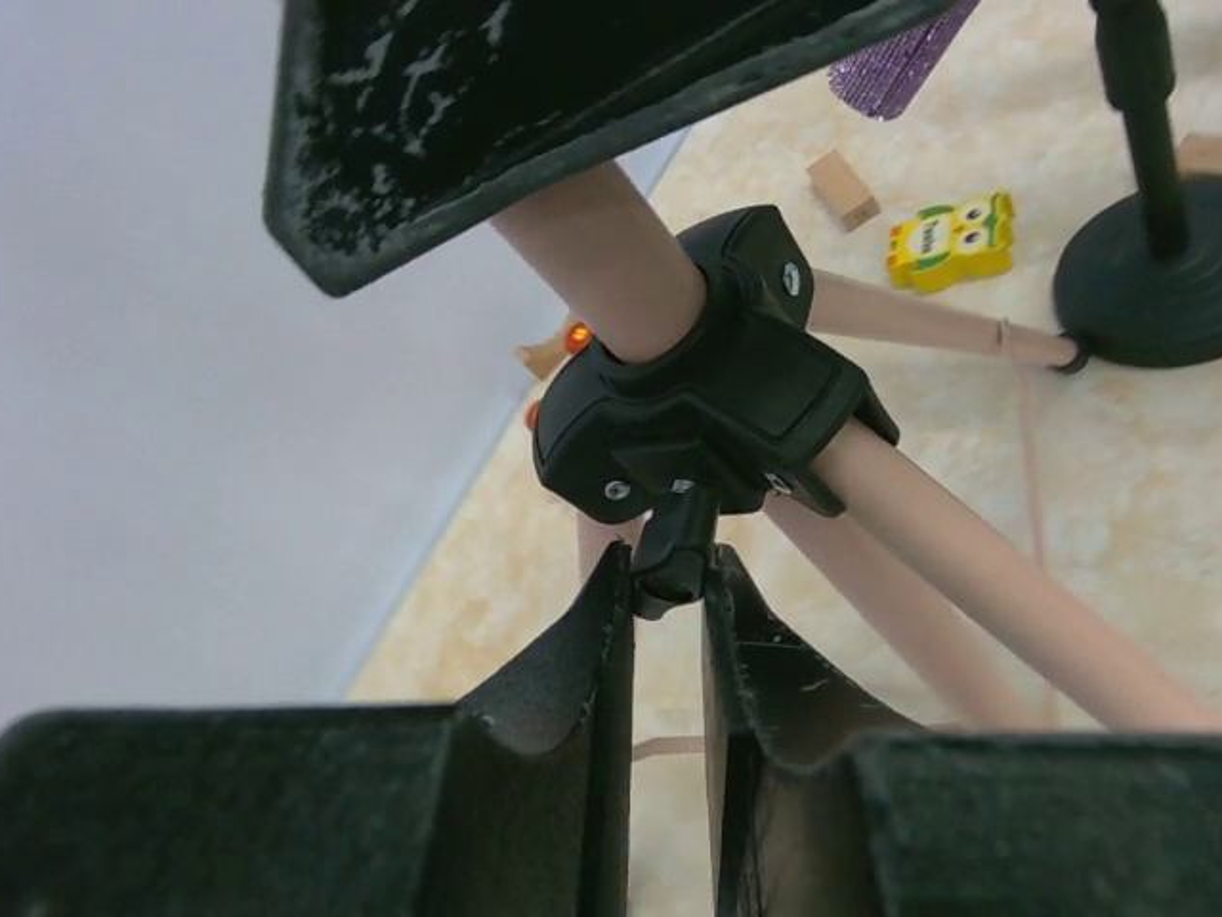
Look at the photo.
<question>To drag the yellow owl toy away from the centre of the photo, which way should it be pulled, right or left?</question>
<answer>right</answer>
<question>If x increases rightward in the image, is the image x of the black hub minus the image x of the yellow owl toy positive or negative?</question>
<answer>negative</answer>
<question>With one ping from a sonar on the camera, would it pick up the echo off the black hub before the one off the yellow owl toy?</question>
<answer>yes</answer>
